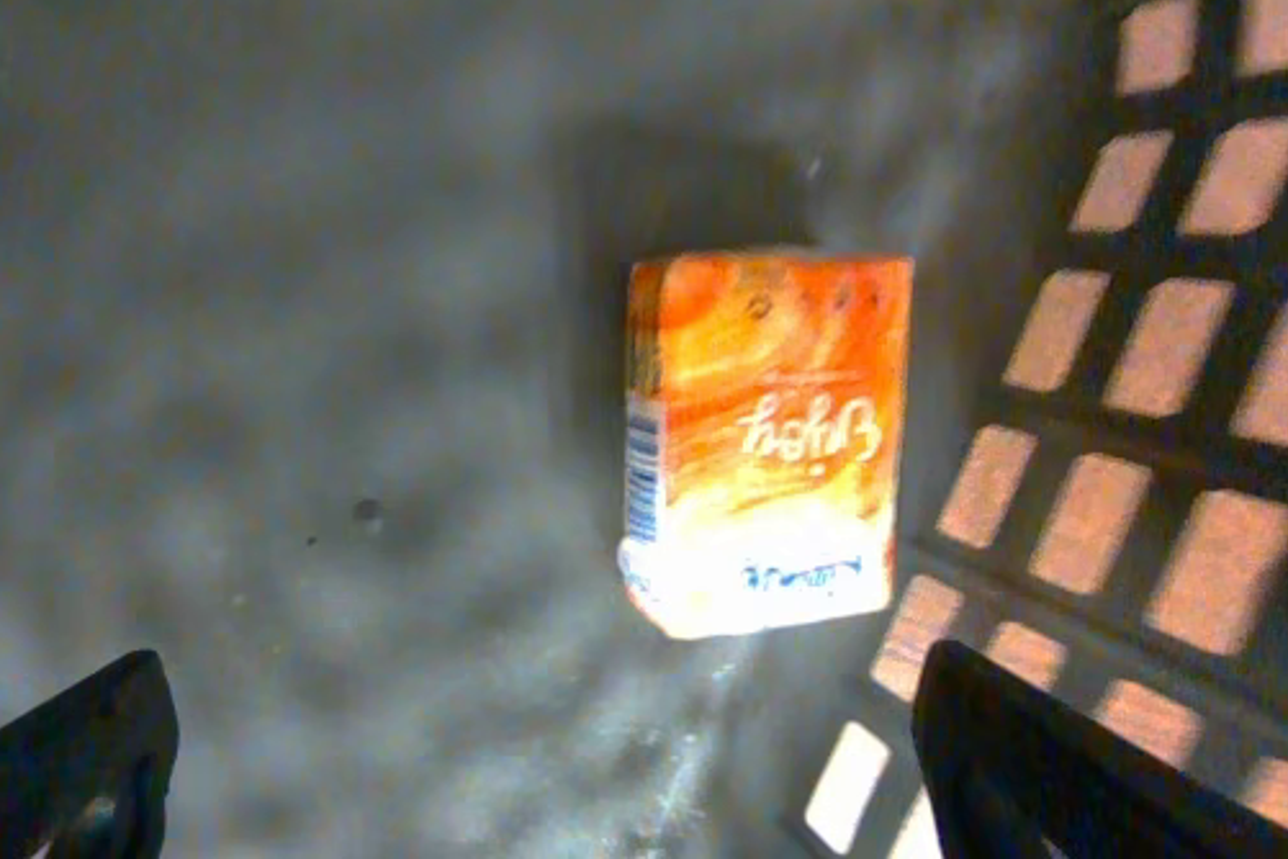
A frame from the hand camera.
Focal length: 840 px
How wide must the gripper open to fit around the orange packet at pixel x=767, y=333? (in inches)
2.2 in
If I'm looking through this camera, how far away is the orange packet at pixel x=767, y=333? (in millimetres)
161 mm
